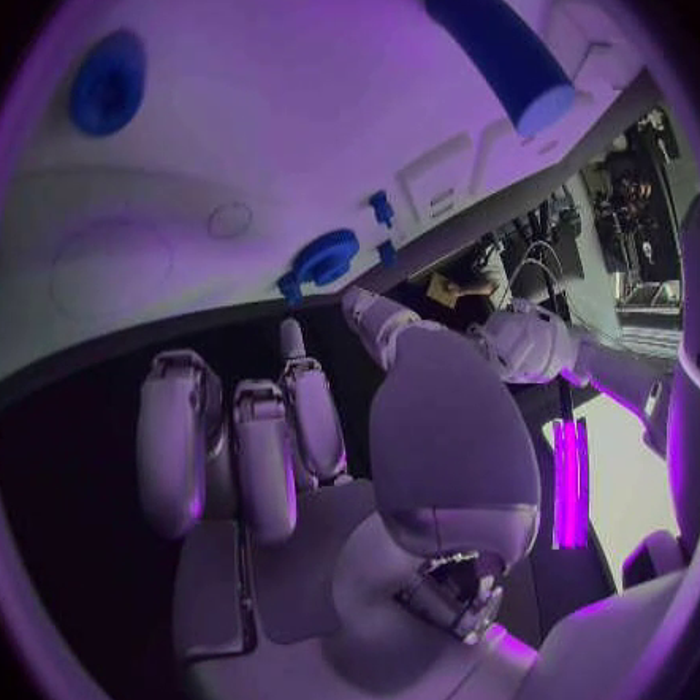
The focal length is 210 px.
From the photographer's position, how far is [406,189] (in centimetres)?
13.8

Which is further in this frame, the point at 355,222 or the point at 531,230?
the point at 531,230

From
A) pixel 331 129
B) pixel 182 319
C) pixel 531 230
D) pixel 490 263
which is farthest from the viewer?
pixel 490 263

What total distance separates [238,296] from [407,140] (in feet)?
0.532

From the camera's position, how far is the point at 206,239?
0.290ft

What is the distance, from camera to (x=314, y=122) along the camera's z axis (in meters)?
0.060

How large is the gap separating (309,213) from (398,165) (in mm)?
60

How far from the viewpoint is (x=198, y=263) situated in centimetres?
10.1

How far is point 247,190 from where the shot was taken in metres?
0.077

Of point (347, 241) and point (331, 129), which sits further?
point (347, 241)

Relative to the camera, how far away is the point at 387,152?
9.6 cm

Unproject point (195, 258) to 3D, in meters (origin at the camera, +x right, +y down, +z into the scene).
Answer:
(-0.084, -0.040, 0.095)

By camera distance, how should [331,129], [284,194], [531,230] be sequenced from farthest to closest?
1. [531,230]
2. [284,194]
3. [331,129]

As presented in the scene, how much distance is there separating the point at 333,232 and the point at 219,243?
0.295 ft

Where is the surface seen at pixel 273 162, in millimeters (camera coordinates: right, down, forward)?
(-31, -60, 70)

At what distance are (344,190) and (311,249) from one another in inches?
2.12

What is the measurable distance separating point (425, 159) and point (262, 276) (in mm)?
142

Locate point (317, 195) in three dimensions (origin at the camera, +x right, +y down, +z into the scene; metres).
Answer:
(-0.018, -0.070, 0.108)

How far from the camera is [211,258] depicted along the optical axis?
105 mm

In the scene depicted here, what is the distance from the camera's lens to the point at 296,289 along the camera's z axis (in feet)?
0.634

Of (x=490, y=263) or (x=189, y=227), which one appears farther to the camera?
(x=490, y=263)

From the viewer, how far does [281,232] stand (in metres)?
0.125

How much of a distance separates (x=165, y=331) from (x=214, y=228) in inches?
5.04
